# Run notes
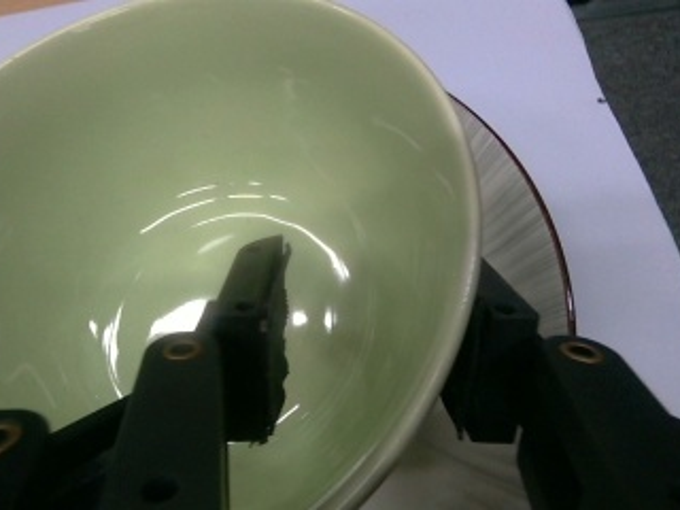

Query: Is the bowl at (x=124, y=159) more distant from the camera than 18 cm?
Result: No
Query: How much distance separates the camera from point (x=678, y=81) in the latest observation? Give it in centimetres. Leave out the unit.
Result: 96.7
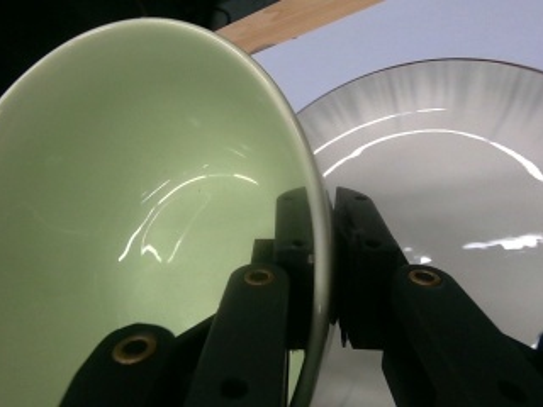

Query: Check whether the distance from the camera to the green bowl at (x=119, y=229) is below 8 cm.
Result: No
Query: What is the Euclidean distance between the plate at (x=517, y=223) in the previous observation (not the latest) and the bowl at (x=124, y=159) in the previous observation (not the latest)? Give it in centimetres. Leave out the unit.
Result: 10.4
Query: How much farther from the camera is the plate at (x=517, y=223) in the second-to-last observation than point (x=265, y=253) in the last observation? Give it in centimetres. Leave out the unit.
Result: 3.7
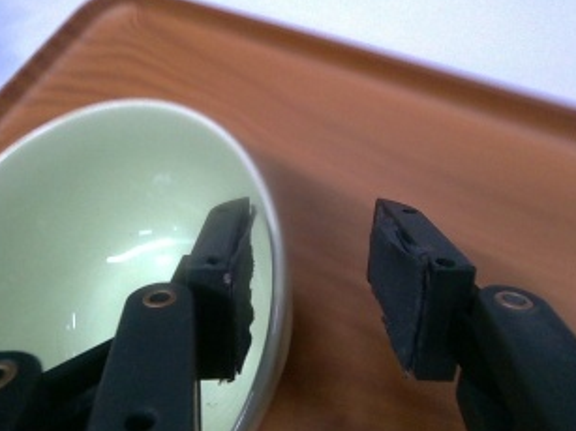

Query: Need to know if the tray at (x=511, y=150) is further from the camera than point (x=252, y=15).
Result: No
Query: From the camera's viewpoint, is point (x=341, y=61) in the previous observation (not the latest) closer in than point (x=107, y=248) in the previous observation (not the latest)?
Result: No
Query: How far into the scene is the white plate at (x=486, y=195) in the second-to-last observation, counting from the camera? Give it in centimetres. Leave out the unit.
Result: 16.0
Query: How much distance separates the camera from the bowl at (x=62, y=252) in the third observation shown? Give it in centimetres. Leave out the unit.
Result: 16.2
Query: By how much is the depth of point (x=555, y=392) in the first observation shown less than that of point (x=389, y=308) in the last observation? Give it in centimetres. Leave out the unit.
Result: 2.9
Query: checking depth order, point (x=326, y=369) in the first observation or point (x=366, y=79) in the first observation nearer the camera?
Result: point (x=366, y=79) in the first observation
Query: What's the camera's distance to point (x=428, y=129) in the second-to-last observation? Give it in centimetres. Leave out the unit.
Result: 18.3
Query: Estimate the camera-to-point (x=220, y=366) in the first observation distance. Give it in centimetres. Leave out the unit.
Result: 6.4
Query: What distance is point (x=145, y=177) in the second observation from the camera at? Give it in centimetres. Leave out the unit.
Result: 16.0
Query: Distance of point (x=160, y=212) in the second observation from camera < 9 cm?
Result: No
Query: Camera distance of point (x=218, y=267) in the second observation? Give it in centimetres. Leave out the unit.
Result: 14.3
